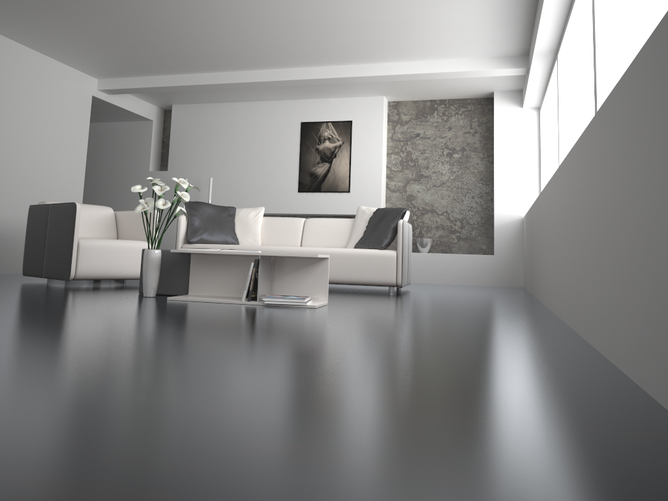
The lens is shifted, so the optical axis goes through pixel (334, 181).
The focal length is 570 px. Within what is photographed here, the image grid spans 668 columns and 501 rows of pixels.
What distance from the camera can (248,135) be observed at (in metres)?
8.32

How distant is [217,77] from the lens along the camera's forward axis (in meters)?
7.07

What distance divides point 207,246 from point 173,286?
5.32ft

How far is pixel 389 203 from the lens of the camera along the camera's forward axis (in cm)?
792

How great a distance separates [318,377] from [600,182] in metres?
1.25

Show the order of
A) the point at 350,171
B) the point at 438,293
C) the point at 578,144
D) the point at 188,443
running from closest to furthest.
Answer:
the point at 188,443
the point at 578,144
the point at 438,293
the point at 350,171

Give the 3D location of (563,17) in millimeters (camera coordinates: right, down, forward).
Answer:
(1831, -1312, 4586)

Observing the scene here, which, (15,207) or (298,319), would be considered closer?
(298,319)

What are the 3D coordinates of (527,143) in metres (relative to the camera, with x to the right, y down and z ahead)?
(2.45, -0.48, 7.27)

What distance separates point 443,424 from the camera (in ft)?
3.60

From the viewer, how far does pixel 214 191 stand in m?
8.34

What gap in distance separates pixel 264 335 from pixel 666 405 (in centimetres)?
137

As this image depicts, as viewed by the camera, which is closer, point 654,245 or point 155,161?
point 654,245

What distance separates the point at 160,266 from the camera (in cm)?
400

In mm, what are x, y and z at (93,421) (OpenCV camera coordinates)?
(-434, 433, 1036)

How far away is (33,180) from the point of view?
21.3 ft

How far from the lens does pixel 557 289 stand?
135 inches

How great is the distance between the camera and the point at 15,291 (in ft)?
12.7

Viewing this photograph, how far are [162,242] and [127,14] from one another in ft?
13.0

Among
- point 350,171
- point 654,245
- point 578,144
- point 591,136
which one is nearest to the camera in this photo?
point 654,245

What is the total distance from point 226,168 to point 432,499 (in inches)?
307

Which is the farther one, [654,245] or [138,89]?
[138,89]

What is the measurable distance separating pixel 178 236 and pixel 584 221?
4.15 m
